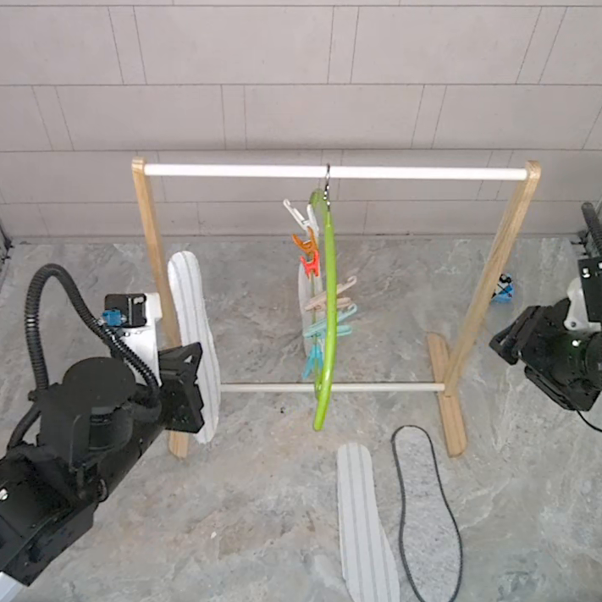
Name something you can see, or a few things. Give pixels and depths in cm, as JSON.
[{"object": "dark grey felt insole", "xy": [432, 538], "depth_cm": 85.3}]
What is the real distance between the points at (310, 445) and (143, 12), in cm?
69.4
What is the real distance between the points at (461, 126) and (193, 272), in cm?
64.1
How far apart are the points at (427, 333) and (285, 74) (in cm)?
49.7
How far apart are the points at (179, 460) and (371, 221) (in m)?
0.602
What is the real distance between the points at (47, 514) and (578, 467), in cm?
78.2
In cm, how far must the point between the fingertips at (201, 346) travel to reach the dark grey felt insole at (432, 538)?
44.0
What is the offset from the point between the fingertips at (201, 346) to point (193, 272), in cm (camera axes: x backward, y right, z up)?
2.1, -0.6, 8.1
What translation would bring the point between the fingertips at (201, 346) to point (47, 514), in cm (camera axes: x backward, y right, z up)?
22.0, -8.9, -10.4
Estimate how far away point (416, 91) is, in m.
1.029
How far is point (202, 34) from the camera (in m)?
0.953
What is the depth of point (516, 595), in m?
0.813
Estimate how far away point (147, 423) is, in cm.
56.3
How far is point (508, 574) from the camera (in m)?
0.830
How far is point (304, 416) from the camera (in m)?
0.979
